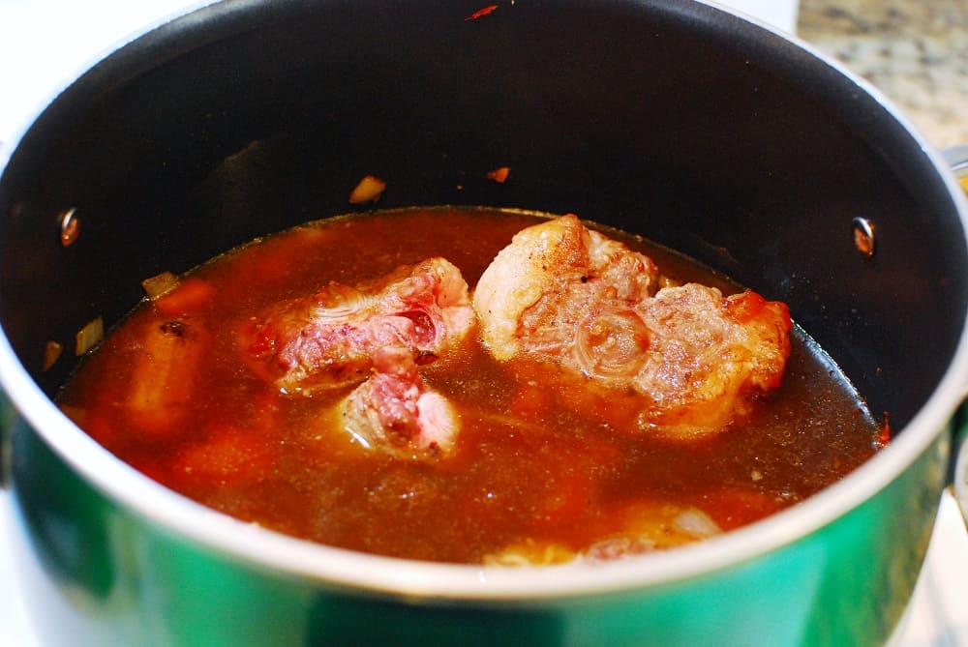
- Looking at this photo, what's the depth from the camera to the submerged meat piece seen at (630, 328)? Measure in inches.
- Depth: 18.2 in.
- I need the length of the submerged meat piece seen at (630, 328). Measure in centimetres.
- 8.8 cm.
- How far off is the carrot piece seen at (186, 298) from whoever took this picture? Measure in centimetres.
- Somewhere near 50.2 cm.
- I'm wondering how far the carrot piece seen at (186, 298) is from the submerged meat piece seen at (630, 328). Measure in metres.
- 0.137 m
